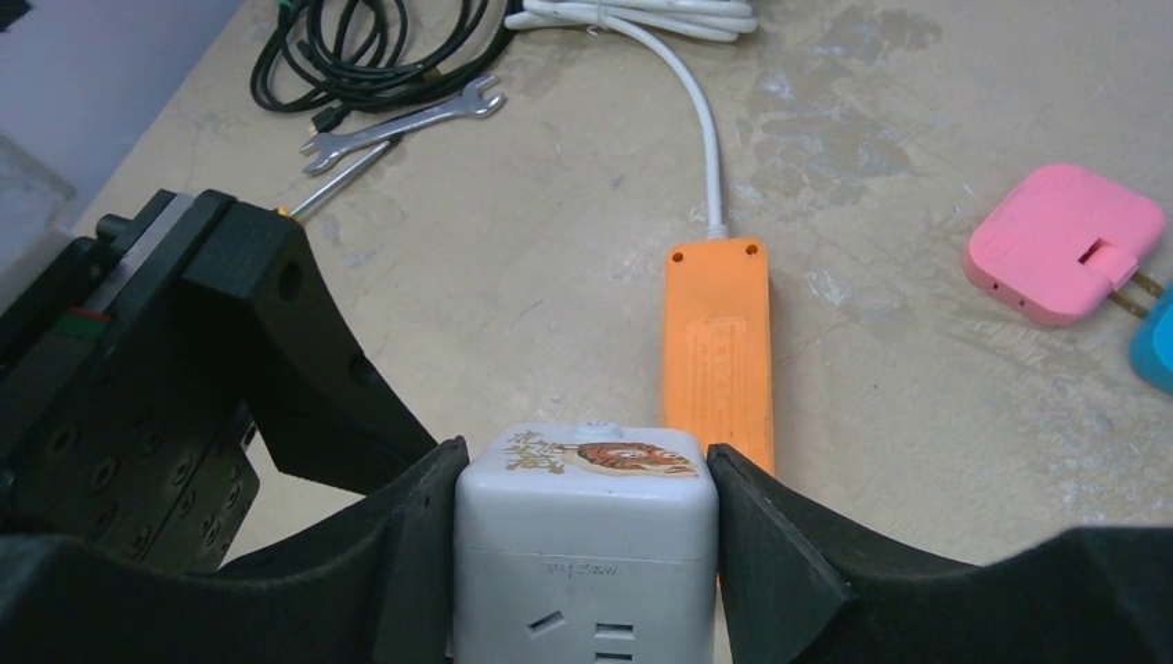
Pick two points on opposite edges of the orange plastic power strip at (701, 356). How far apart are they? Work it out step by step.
True size ≈ 4.9 cm
Edges: (664, 358), (770, 355)
Size in the image = √((770 - 664)² + (358 - 355)²) = 106 px
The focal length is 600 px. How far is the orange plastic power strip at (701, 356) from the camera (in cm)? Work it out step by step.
Distance from the camera = focal length × true size / size in the image = 600 × 4.9 / 106 = 27.7 cm
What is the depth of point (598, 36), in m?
0.409
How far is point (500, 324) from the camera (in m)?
0.359
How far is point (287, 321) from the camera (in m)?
0.113
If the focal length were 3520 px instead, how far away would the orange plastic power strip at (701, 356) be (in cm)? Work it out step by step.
Distance from the camera = focal length × true size / size in the image = 3520 × 4.9 / 106 = 162.7 cm
